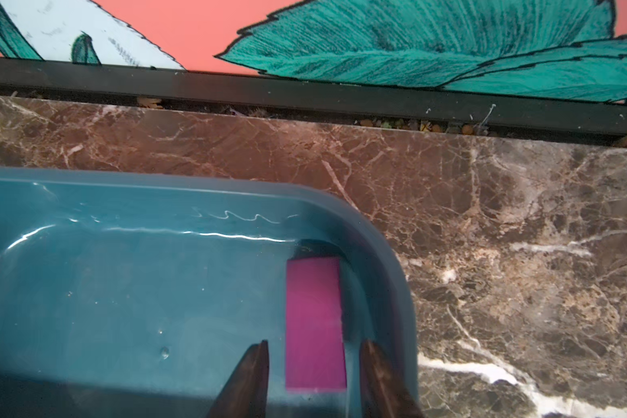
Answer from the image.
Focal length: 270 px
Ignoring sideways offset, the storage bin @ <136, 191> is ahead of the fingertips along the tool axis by 3.9 cm.
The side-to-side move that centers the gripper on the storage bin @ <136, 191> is 7.3 cm to the left.
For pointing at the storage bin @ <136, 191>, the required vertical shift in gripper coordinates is up.
